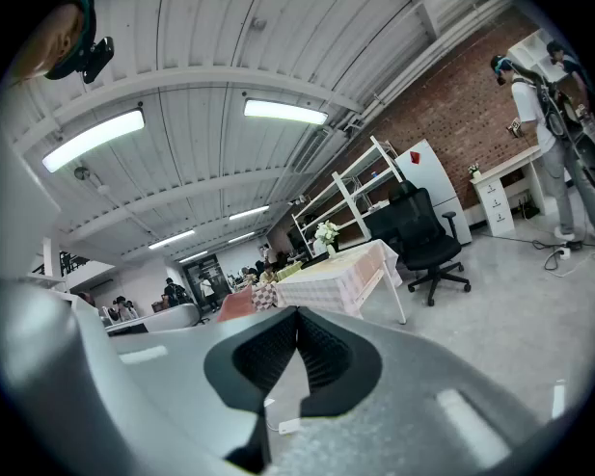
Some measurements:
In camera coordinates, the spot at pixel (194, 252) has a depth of 4.98 m.
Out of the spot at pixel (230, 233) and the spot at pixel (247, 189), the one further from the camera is the spot at pixel (230, 233).
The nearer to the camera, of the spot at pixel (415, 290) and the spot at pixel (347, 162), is the spot at pixel (415, 290).
